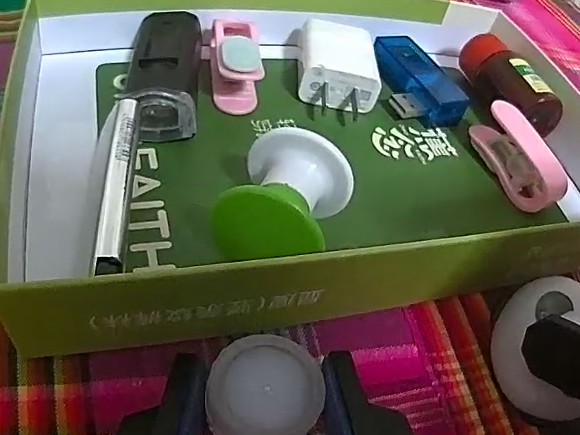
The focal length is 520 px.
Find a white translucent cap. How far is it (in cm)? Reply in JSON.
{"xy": [265, 389], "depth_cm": 11.2}
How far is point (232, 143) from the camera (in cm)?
18.5
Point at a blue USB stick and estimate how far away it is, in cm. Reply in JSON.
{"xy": [423, 90], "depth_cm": 20.9}
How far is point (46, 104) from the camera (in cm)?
18.4
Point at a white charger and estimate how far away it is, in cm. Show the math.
Pixel: (335, 60)
Endpoints: (297, 58), (378, 72)
Size in pixels = √((378 - 297)² + (72 - 58)²) = 82 px
True size ≈ 3.3 cm
Distance from the camera = focal length · true size / size in pixels = 520 · 3.3 / 82 = 20.9 cm
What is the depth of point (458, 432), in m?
0.133
